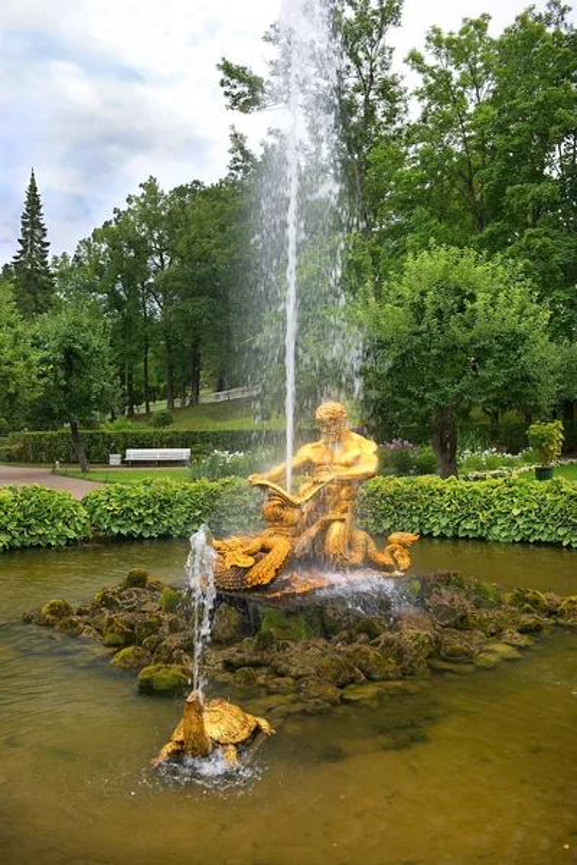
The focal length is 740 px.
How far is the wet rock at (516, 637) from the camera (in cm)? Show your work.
Opposite edges: (500, 633), (533, 643)
Actual size ≈ 34.7 cm
Size in pixels = √((533 − 500)² + (643 − 633)²) = 34 px
Depth = focal length × actual size ÷ size in pixels = 740 × 34.7 ÷ 34 = 755.2 cm
